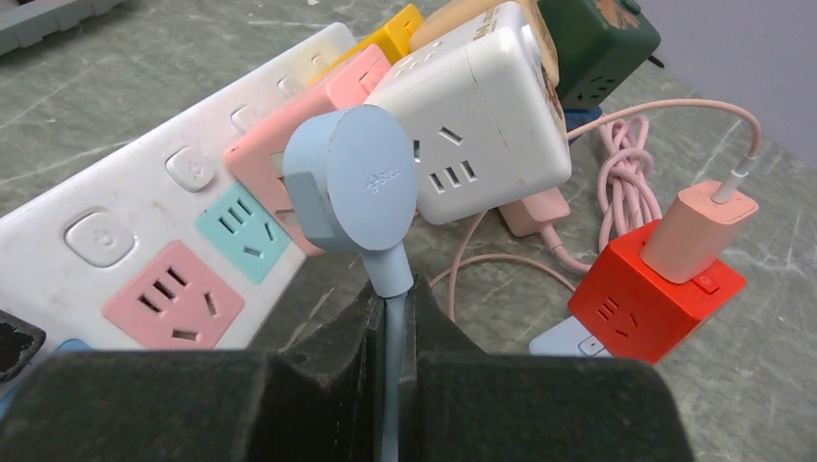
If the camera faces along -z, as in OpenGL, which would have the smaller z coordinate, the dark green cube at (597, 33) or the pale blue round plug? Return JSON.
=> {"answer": "the dark green cube"}
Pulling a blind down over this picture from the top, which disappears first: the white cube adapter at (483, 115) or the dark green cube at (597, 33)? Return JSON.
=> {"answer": "the dark green cube"}
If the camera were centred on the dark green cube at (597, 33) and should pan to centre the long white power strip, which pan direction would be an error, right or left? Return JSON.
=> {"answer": "right"}
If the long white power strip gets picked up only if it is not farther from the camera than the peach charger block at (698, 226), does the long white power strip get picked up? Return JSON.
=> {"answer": "yes"}
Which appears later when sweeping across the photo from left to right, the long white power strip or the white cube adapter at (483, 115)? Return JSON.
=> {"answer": "the white cube adapter"}
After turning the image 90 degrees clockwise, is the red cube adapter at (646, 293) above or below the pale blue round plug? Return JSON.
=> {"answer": "below"}
